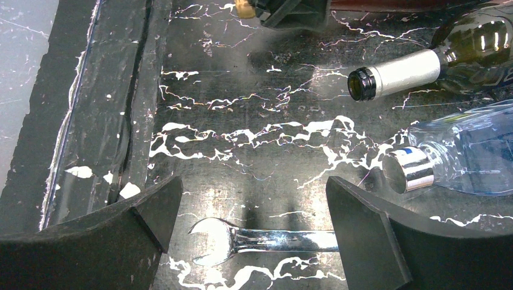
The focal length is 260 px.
Input: how far ahead of the gripper tips is the steel wrench located at 260,241 along its axis
I need it in cm. A rough figure will do. Leave out the unit.
Output: 1
